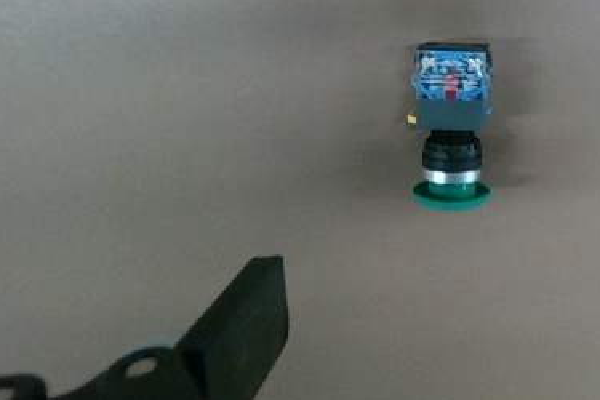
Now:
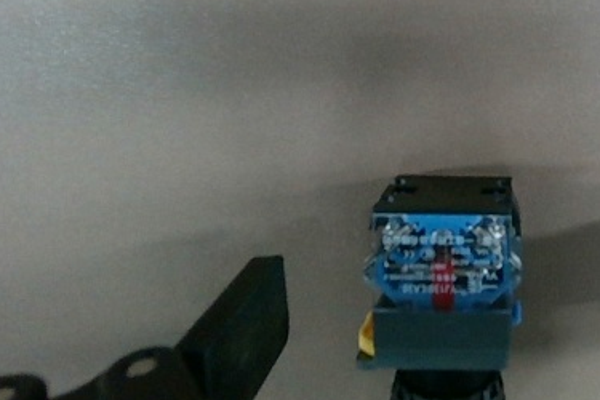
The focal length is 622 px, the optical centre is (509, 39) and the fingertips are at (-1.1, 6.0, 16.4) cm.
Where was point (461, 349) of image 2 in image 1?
[459, 119]
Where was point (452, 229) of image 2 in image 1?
[456, 58]
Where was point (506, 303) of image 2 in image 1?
[482, 97]
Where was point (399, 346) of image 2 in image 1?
[429, 117]
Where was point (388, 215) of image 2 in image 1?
[424, 51]
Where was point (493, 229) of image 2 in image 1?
[477, 60]
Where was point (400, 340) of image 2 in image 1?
[430, 114]
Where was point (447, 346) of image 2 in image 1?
[452, 117]
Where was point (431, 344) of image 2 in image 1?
[444, 116]
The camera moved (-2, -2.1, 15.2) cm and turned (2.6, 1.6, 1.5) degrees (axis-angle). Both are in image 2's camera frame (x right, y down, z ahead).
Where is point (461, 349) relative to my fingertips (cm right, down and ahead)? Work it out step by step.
In image 1: (459, 119)
Lens distortion: small
Corrected for the turn = (459, 119) rotated by (-2.6, -1.6, -1.5) degrees = (444, 150)
Shift in y = 150 - 349 = -199 px
Pixels from centre = 150 - 39 = 111 px
Depth = (focal length × move down - pixels from centre × move ahead) / shift = (622 × (-2.1) - 111 × 15.2) / (-199) = (-1306.2 - 1687.2) / (-199) = -2993.4 / (-199) = 15.0 cm
Right of the camera = (x - centre x) × depth / focal length = (461 - 509) × 15.0 / 622 = -1.2 cm
Down from the camera = (y - centre y) × depth / focal length = (349 - 39) × 15.0 / 622 = 7.5 cm
From the fingertips = (right, down, depth) - fingertips = (-1.2, 7.5, 15.0) - (-1.1, 6.0, 16.4) = (-0.1, 1.5, -1.4) cm
Between the fingers? maybe
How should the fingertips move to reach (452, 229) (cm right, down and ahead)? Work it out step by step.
In image 1: (456, 58)
Lens distortion: small
Corrected for the turn = (456, 58) rotated by (-2.6, -1.6, -1.5) degrees = (439, 88)
Shift in y = 88 - 229 = -141 px
Pixels from centre = 88 - 39 = 49 px
Depth = (focal length × move down - pixels from centre × move ahead) / shift = (622 × (-2.1) - 49 × 15.2) / (-141) = (-1306.2 - 744.8) / (-141) = -2051 / (-141) = 14.5 cm
Right of the camera = (x - centre x) × depth / focal length = (452 - 509) × 14.5 / 622 = -1.3 cm
Down from the camera = (y - centre y) × depth / focal length = (229 - 39) × 14.5 / 622 = 4.4 cm
From the fingertips = (right, down, depth) - fingertips = (-1.3, 4.4, 14.5) - (-1.1, 6.0, 16.4) = (-0.2, -1.6, -1.9) cm
Between the fingers? maybe
